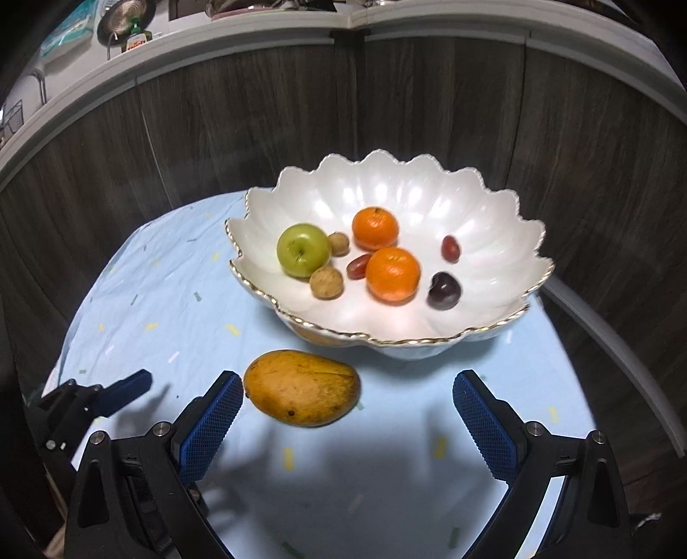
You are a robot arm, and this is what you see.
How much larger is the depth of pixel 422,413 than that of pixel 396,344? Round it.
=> 4 cm
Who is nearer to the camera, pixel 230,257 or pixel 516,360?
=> pixel 516,360
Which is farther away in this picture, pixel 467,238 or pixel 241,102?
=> pixel 241,102
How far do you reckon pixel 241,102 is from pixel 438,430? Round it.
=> 56 cm
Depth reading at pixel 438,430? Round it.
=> 15 cm
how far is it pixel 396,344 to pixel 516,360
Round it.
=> 13 cm
